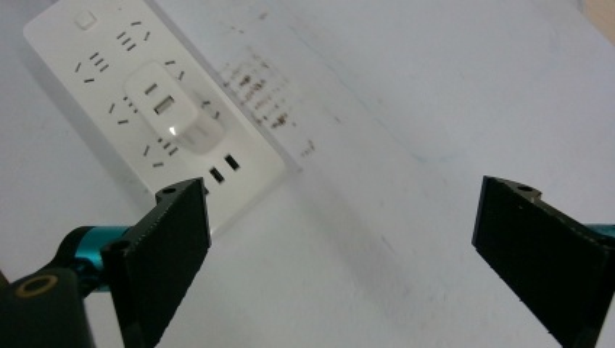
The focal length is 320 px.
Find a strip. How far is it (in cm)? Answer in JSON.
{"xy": [109, 94], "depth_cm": 23.0}
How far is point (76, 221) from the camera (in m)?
0.246
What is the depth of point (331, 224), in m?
0.248
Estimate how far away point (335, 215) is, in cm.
24.9
